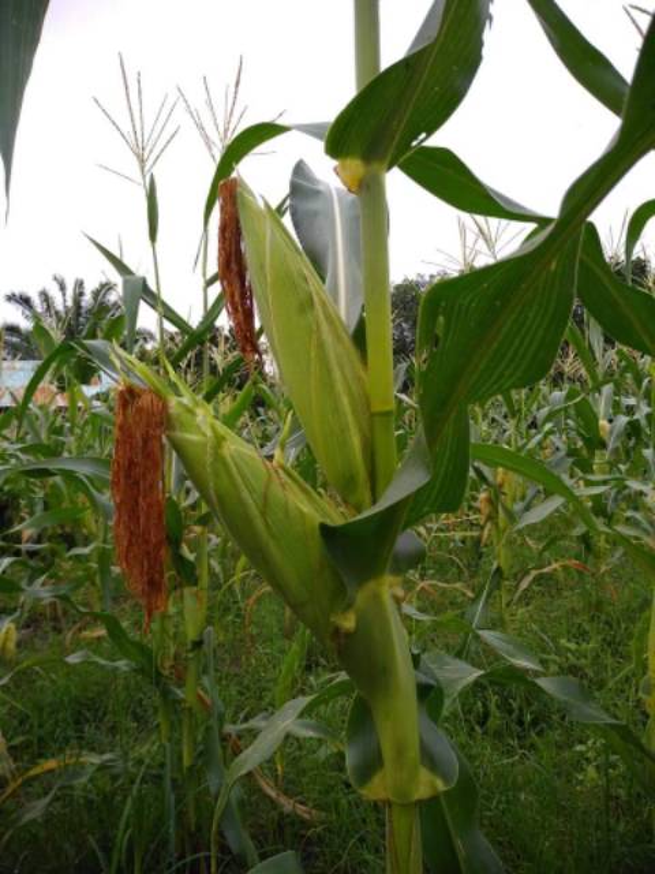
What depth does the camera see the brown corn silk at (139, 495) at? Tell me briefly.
Maybe 76.4 cm.
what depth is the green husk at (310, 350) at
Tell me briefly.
Approximately 75.7 cm.
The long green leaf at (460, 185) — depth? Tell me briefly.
Maybe 83.7 cm.
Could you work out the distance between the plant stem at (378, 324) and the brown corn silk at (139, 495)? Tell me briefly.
Looks like 19.4 cm.
